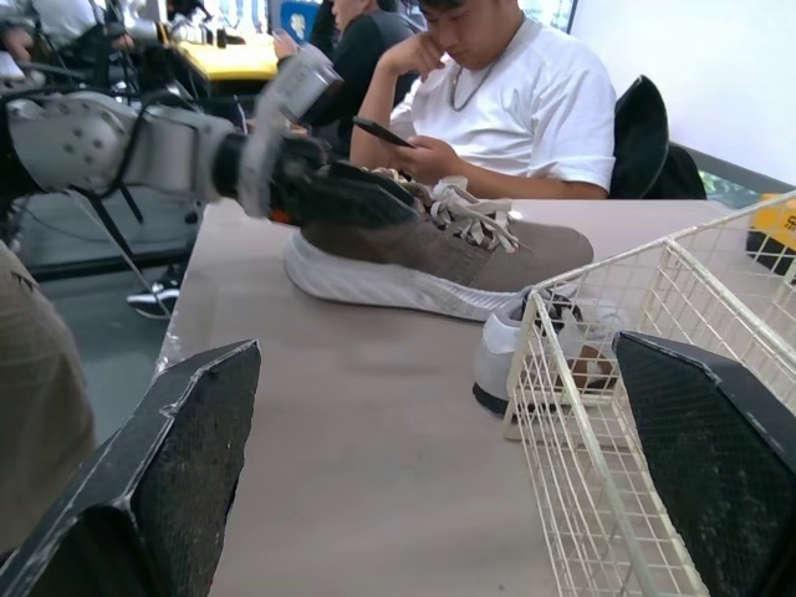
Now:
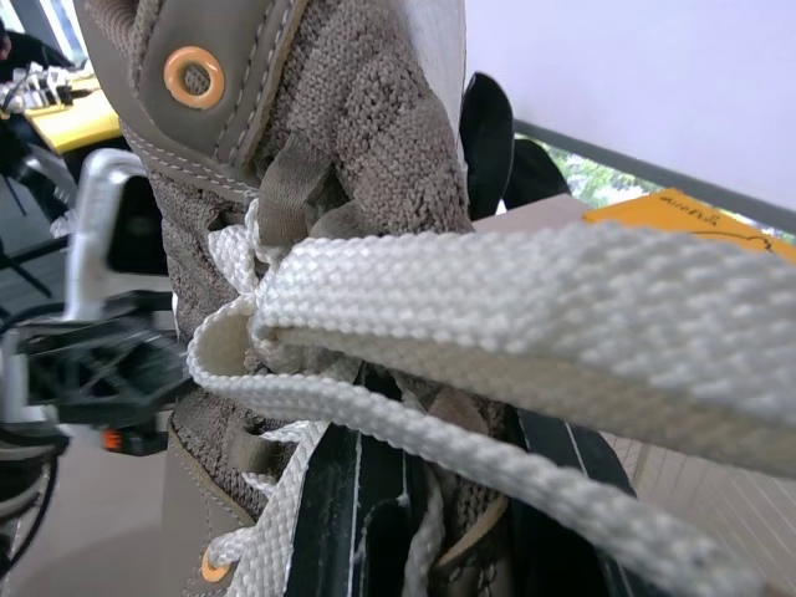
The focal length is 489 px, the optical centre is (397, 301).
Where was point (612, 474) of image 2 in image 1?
on the gripper
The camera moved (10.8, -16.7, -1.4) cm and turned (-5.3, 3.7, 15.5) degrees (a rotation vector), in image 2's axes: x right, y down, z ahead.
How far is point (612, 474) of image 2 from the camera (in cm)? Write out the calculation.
Same point in image 1: it moves with the camera, so can't triangulate
Estimated depth ≈ 6.5 cm
